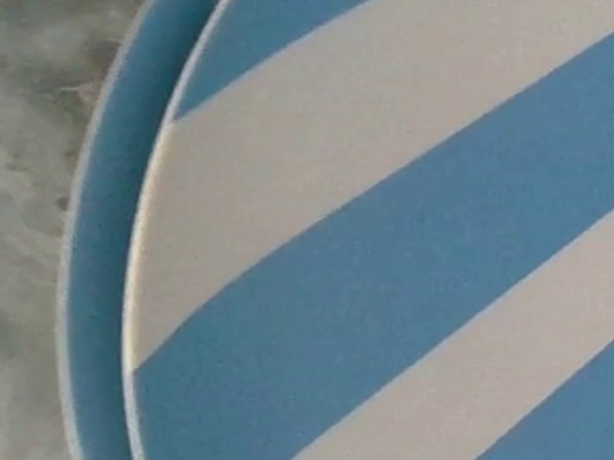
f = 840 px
Operator: For this image, determine the depth of point (493, 39). In meters, please. Roughly is fine. Answer in a sentence.
Robot: The depth of point (493, 39) is 0.16 m.
Operator: Find the distance between point (253, 334) and point (120, 202). In meters, please. Roughly is fine. Answer in a sentence.
Robot: The actual distance between point (253, 334) and point (120, 202) is close to 0.03 m.
Operator: Point (488, 369) — depth in meters? Roughly is fine. Answer in a sentence.
Robot: Seen from the camera, point (488, 369) lies at a depth of 0.17 m.
Operator: If I'm looking through this camera, how far away is point (253, 334) in meters? Roughly is fine. Answer in a sentence.
Robot: The photo places point (253, 334) at a depth of 0.14 m.
